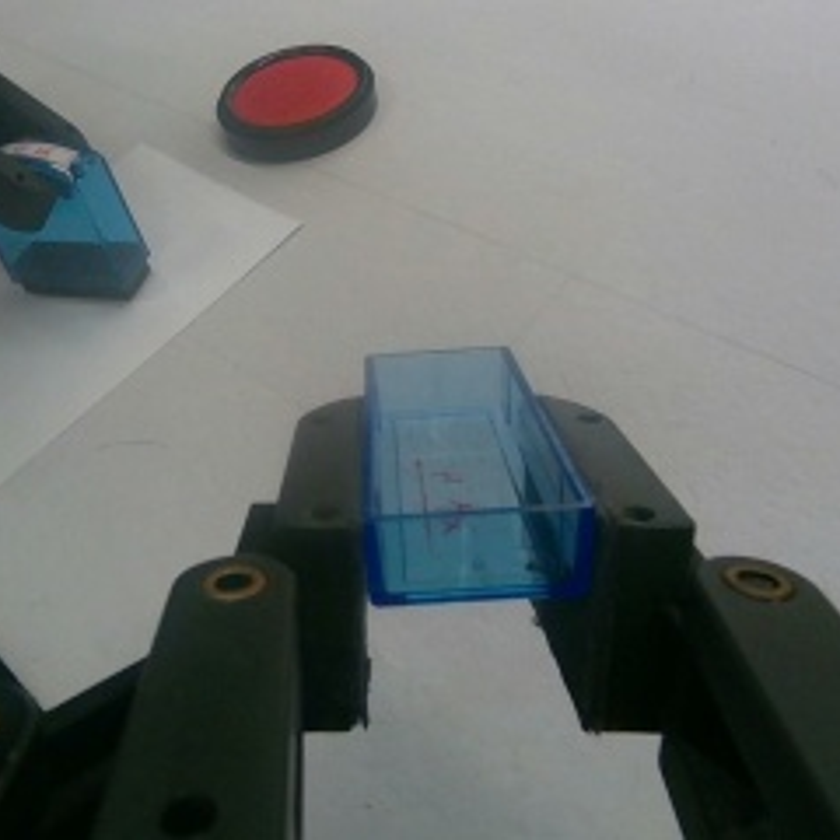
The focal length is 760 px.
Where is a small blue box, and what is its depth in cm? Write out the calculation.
Position in the image: (78, 257)
Edge pixels: (64, 148), (64, 292)
Size in the image = 292 - 148 = 144 px
Real size ≈ 5.1 cm
Depth = focal length * real size / size in the image = 760 * 5.1 / 144 = 26.9 cm
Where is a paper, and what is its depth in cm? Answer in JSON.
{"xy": [1, 358], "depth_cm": 27.2}
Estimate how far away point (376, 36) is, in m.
0.365
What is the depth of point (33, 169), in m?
0.244
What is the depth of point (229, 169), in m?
0.317
